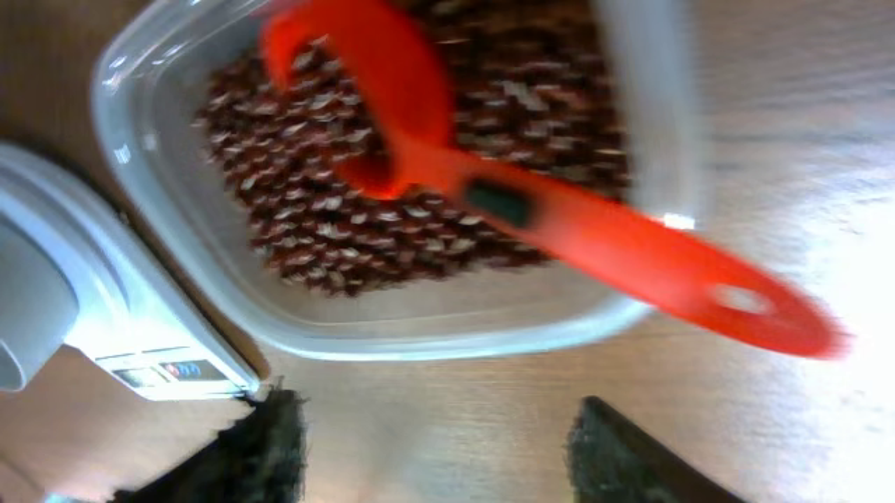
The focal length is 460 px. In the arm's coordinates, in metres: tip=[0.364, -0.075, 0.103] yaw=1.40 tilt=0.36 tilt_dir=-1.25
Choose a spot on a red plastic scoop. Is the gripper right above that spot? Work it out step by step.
Red plastic scoop: at (374, 27)
Going straight down, the gripper lands at: (506, 256)
Error right in the image ≈ -0.040 m
Error up in the image ≈ 0.064 m
Image right, in the arm's axes = (cos(yaw), sin(yaw)) = (cos(1.40), sin(1.40)) = (0.170, 0.985)
Image up, in the arm's axes = (-sin(yaw), cos(yaw)) = (-0.985, 0.170)
Move = error right * image right + error up * image up = -0.040 * (0.170, 0.985) + 0.064 * (-0.985, 0.170) = (-0.070, -0.029) m
Goal = tip + move = (0.364, -0.075) + (-0.070, -0.029) = (0.294, -0.104) m
Length of the move = sqrt((-0.070)^2 + (-0.029)^2) = 0.076 m
Lined up (within 0.02 m)? 0.076 >= 0.02, so no
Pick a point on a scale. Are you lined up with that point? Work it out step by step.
Scale: at (106, 305)
Going straight down, the gripper lands at: (506, 256)
Error right in the image ≈ -0.247 m
Error up in the image ≈ -0.103 m
Image right, in the arm's axes = (cos(yaw), sin(yaw)) = (cos(1.40), sin(1.40)) = (0.170, 0.985)
Image up, in the arm's axes = (-sin(yaw), cos(yaw)) = (-0.985, 0.170)
Move = error right * image right + error up * image up = -0.247 * (0.170, 0.985) + (-0.103) * (-0.985, 0.170) = (0.059, -0.261) m
Goal = tip + move = (0.364, -0.075) + (0.059, -0.261) = (0.423, -0.336) m
Length of the move = sqrt(0.059^2 + (-0.261)^2) = 0.268 m
Lined up (within 0.02 m)? 0.268 >= 0.02, so no
